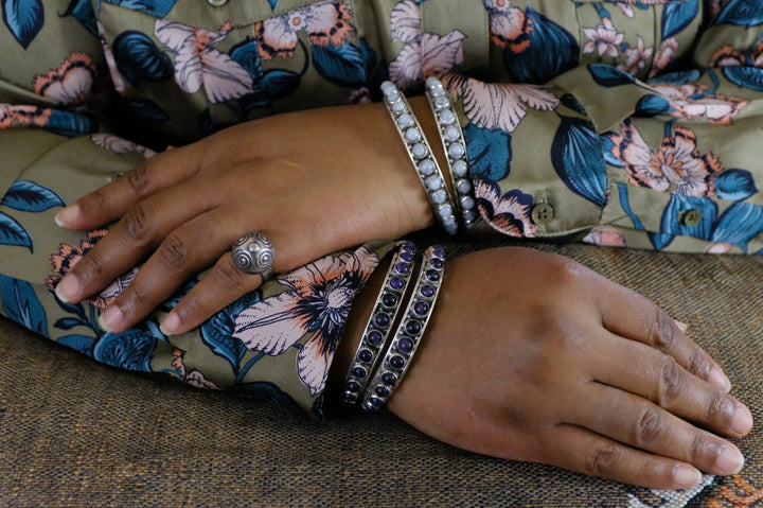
what is distance of the bangle with round gemstone near column 408, row 330 to the camera
Measure in inches. Round it.
Answer:
roughly 13 inches
Can you estimate how far the white stone bangle near column 421, row 157 is from the bangle with round gemstone near column 408, row 330, in inches? Round it.
Answer:
roughly 3 inches
how long the white stone bangle near column 421, row 157 in real life
Measure in inches. Round it.
Answer:
roughly 3 inches
Longest visible extent of the bangle with round gemstone near column 408, row 330, in inches? Round it.
Answer:
roughly 3 inches
